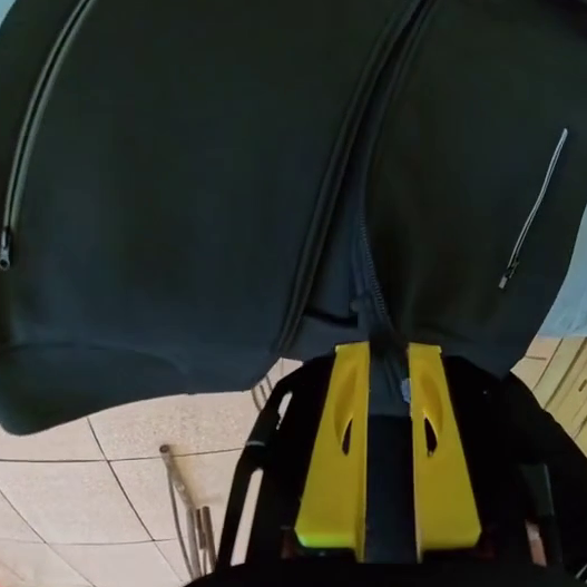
- distance from camera to point x=159, y=529 in mm?
- About 1093 millimetres
- distance from camera to point x=569, y=293 in mm?
- About 361 millimetres
- distance from camera to point x=411, y=576 in mm?
- About 37 millimetres
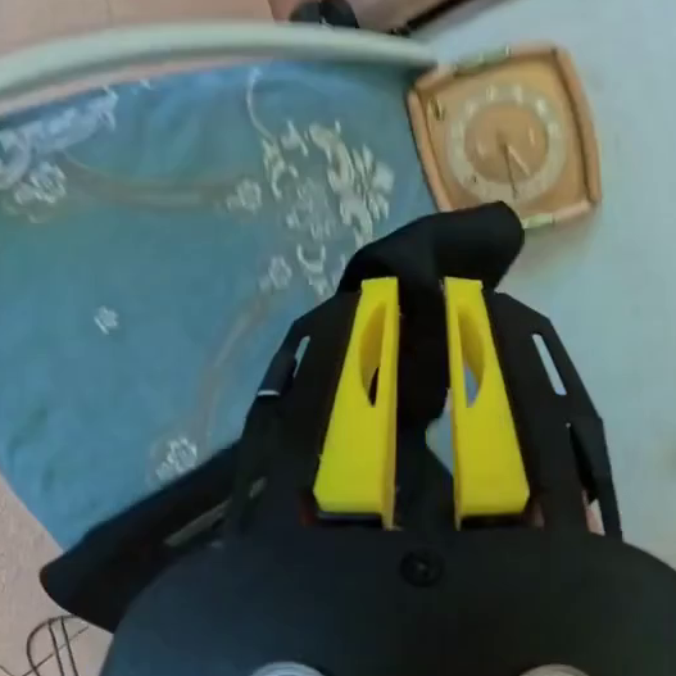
- distance from camera to point x=558, y=289 in mm?
- About 873 millimetres
- distance from camera to point x=591, y=234 in mm?
- About 744 millimetres
- distance from camera to point x=644, y=180 in mm?
- About 595 millimetres
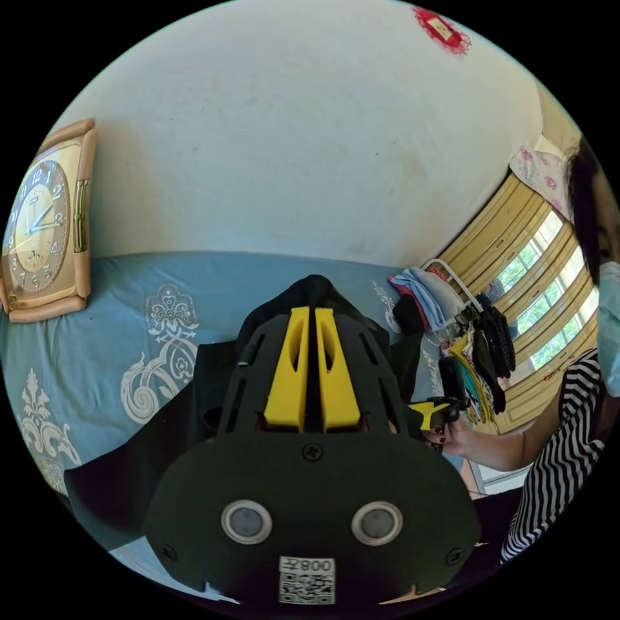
- distance from camera to point x=284, y=192 in mm?
- About 411 millimetres
- distance from camera to point x=254, y=216 in mm?
- About 432 millimetres
- distance from camera to point x=376, y=196 in mm?
- About 549 millimetres
